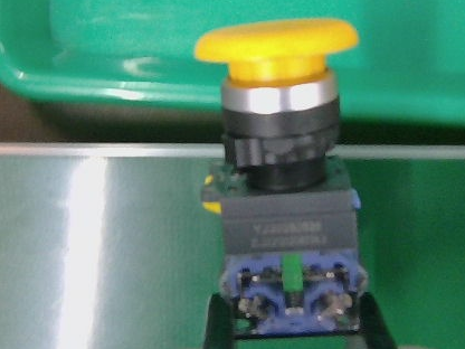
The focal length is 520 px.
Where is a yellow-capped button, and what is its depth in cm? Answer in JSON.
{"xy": [280, 53], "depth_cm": 12.3}
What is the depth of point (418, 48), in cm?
22.6
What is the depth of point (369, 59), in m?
0.228
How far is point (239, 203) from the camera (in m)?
0.129
